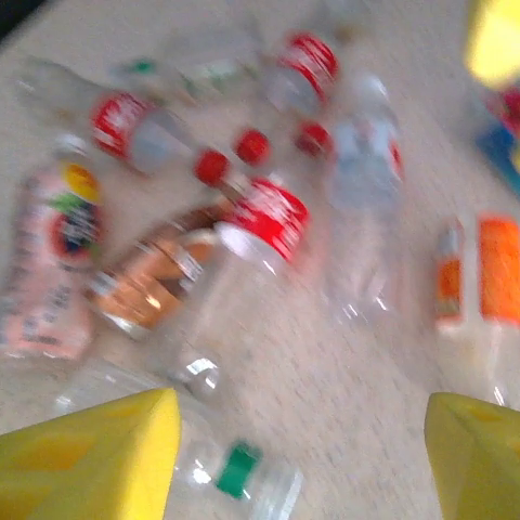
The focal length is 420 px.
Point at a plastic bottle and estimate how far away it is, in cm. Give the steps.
Pixel: (365, 178)
Endpoints: (327, 197), (402, 198)
Apparent size = √((402 - 327)² + (198 - 197)²) = 75 px
Actual size ≈ 5.7 cm
Distance from the camera = focal length · actual size / apparent size = 420 · 5.7 / 75 = 31.9 cm
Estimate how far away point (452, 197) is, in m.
0.376
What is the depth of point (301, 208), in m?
0.326
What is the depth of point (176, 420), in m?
0.093
